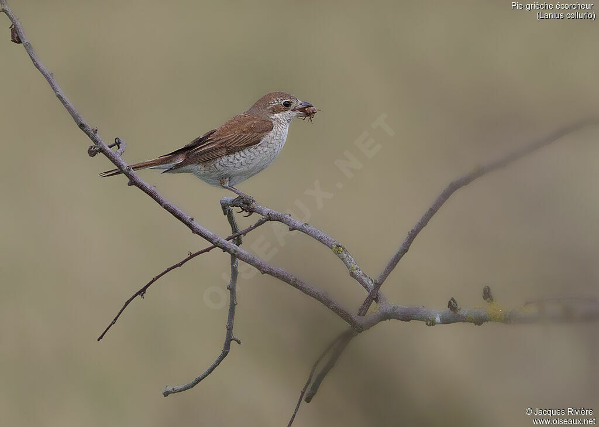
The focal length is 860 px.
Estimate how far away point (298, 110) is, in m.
0.682
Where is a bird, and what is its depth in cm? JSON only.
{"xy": [234, 144], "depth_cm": 65.2}
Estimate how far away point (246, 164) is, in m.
0.651
